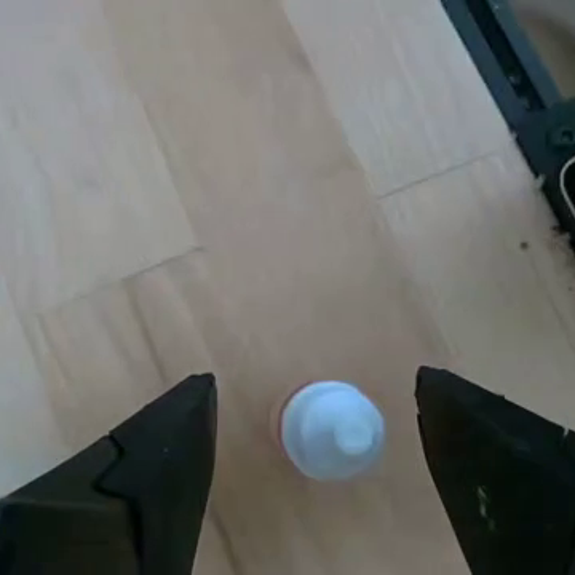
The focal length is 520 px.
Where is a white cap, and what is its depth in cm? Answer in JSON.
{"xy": [331, 420], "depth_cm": 8.1}
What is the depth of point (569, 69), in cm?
14.9
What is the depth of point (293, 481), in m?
0.121
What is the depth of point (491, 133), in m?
0.142
